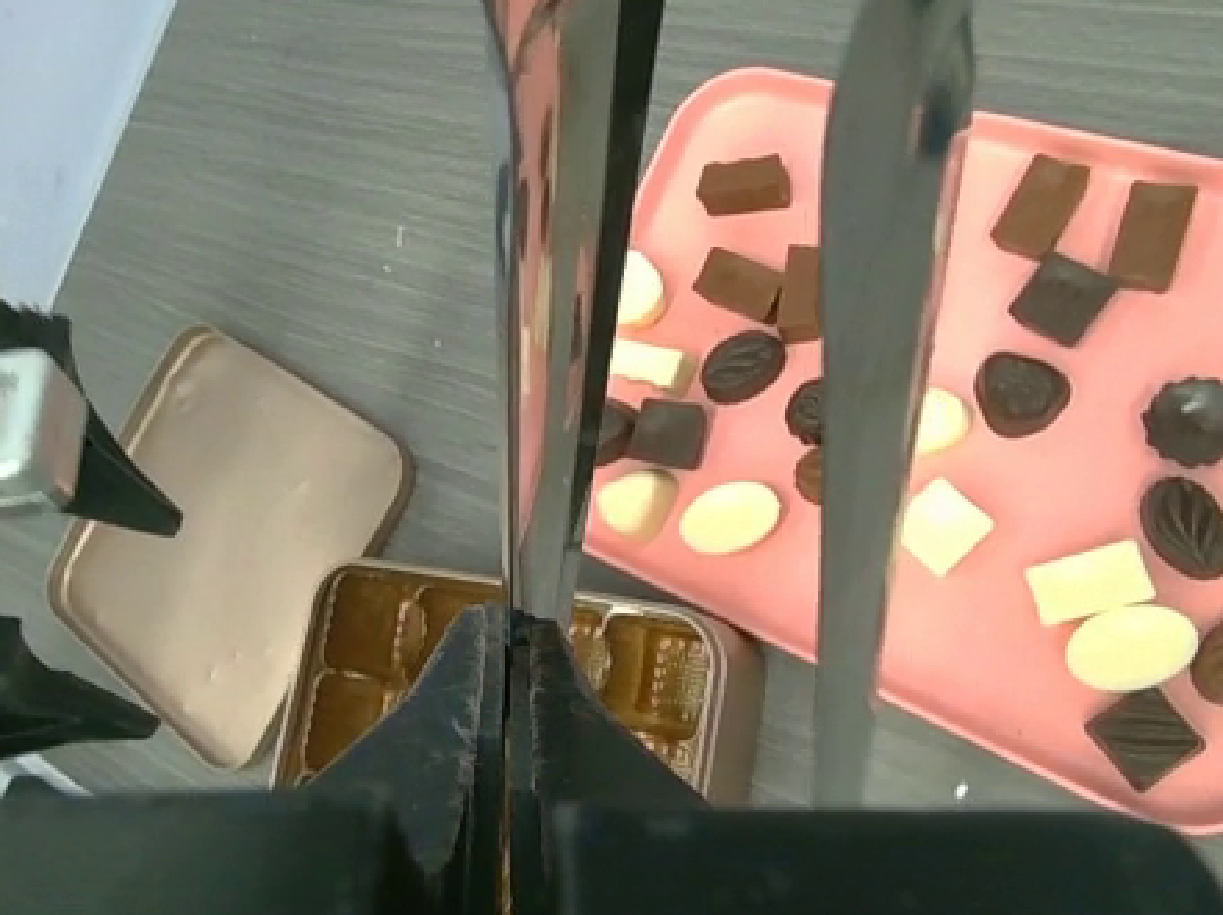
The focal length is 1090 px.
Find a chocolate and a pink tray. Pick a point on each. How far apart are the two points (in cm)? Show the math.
Chocolate: pixel (1185, 525), depth ≈ 35.5 cm
Pink tray: pixel (969, 664), depth ≈ 38.9 cm
Gap in the image plane ≈ 7.7 cm
Depth gap = 38.9 − 35.5 = 3.4 cm
Straight-line distance = √(gap in the image plane² + depth gap²) = √(7.7² + 3.4²) = 8.4 cm
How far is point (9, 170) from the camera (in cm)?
69.2
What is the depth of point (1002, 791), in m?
0.378
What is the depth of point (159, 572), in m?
0.584
